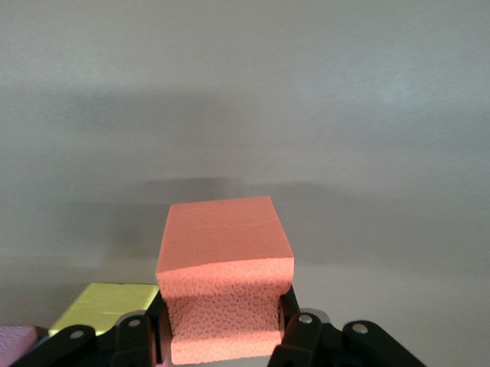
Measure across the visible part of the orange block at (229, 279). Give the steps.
True size ≈ 5.8 cm
Edges: (159, 286), (293, 273)
Size in pixels = sqrt((293 - 159)^2 + (286 - 273)^2) = 135 px
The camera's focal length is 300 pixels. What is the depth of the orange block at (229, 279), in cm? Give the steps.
Distance = focal length * true size / size in pixels = 300 * 5.8 / 135 = 12.9 cm
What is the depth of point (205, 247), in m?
0.136
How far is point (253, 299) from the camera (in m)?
0.133
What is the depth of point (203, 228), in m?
0.151
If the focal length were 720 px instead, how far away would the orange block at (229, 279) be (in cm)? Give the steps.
Distance = focal length * true size / size in pixels = 720 * 5.8 / 135 = 30.9 cm
